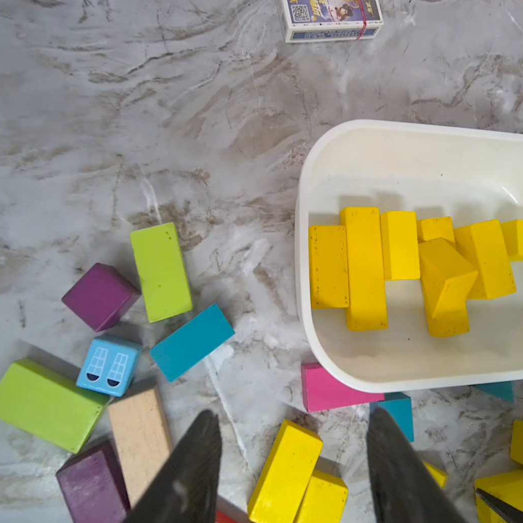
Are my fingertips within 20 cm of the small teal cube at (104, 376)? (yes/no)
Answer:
yes
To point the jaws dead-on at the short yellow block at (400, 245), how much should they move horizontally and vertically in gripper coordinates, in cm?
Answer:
7.9 cm to the right, then 3.4 cm down
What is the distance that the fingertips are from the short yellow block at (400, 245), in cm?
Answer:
18.3 cm
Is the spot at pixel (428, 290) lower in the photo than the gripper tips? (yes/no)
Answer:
no
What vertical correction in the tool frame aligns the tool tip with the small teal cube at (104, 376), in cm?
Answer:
8.1 cm down
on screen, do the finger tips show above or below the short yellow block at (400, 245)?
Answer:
below
